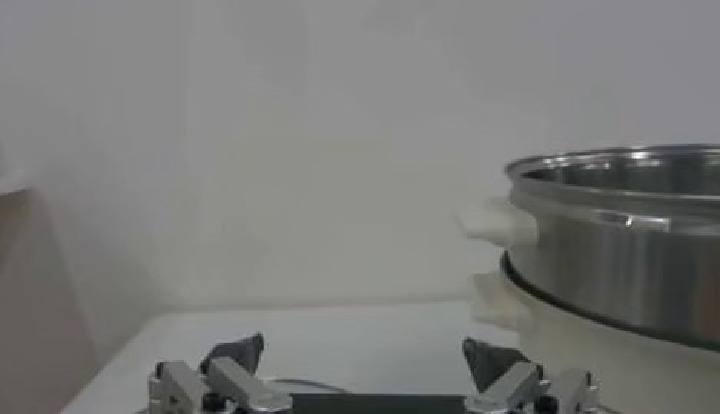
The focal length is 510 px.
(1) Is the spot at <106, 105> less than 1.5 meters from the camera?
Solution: Yes
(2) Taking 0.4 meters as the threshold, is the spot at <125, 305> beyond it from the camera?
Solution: Yes
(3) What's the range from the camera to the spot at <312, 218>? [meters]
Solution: 0.708 meters
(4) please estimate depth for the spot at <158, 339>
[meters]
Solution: 0.654 meters
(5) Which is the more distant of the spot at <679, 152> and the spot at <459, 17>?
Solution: The spot at <459, 17>
